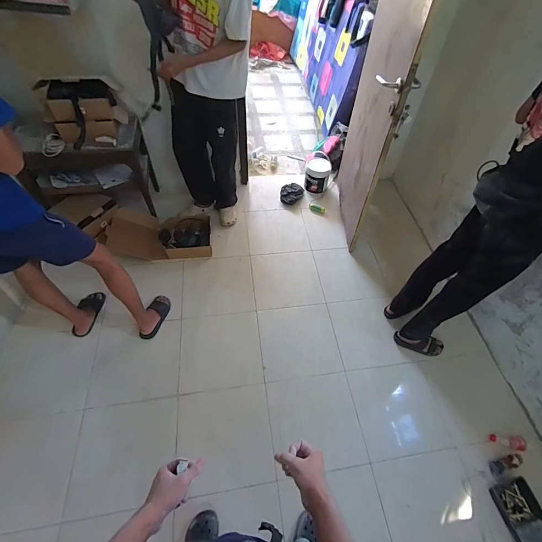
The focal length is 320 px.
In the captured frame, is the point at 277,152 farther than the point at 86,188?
Yes

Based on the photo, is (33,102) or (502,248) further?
(33,102)

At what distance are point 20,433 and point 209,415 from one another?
0.73 metres

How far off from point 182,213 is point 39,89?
873 millimetres

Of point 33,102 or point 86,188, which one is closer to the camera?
point 33,102

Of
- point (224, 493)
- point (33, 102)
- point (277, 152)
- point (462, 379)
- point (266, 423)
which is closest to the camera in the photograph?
point (224, 493)

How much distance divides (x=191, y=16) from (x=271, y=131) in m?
1.52

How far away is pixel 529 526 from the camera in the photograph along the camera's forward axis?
3.549 ft

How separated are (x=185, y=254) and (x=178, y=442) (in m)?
0.96

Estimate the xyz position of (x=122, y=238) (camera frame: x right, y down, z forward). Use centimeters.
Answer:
(-81.3, -17.6, 179.3)

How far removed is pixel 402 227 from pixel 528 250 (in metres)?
0.94

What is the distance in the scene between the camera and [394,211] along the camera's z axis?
79.51 inches

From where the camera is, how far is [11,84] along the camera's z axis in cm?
142.2

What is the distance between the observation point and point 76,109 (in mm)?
1479

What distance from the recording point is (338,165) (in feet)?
7.34

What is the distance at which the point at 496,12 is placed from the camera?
1313 millimetres

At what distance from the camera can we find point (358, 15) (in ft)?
6.92

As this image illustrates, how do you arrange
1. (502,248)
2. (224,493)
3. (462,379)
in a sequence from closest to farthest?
(502,248) < (224,493) < (462,379)

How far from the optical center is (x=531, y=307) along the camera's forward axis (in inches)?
50.87

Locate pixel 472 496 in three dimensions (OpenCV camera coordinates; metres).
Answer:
(0.768, 0.858, 1.159)

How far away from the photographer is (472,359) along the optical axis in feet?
5.32

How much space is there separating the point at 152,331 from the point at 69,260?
20.24 inches

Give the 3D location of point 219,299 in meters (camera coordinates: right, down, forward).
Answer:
(-0.277, 0.156, 1.741)
